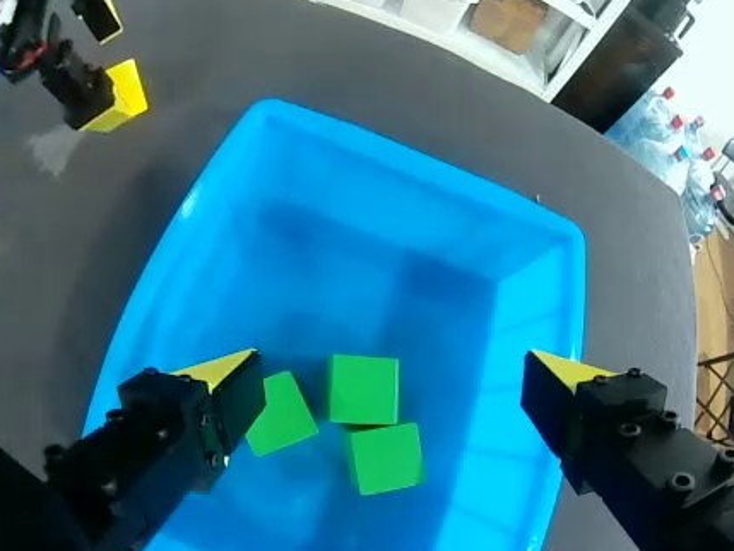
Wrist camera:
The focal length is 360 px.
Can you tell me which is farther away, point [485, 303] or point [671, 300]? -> point [671, 300]
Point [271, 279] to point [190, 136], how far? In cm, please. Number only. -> 11.8
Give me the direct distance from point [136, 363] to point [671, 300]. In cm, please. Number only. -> 39.6
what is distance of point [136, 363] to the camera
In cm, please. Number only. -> 10.9
